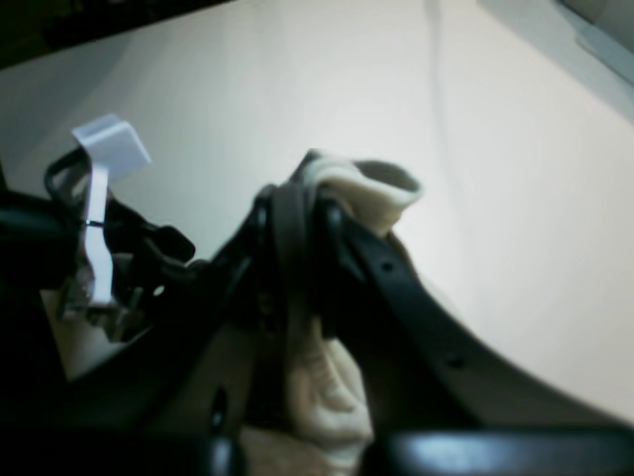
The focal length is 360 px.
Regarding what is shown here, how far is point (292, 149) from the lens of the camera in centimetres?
38.9

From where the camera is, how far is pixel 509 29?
52.6 centimetres

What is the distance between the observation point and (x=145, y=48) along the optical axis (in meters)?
0.439

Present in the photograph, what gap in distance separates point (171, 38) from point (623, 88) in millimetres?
600

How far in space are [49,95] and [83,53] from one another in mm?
74

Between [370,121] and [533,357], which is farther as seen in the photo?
[370,121]

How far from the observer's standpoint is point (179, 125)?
0.390m

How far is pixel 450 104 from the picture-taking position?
443mm

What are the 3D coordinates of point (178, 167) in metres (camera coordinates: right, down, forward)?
(-0.141, -0.072, 0.365)

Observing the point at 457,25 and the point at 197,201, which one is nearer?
the point at 197,201

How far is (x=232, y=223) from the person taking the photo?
1.120 ft

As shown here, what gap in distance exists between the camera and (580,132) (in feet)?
1.457

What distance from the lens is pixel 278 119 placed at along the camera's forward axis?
406 millimetres

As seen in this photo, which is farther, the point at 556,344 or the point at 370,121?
the point at 370,121

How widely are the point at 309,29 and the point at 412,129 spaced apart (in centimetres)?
20.5

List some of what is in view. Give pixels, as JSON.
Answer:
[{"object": "t-shirt", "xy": [370, 188]}]

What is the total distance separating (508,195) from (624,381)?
0.639 ft

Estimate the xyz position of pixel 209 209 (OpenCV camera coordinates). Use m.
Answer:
(-0.104, -0.027, 0.347)
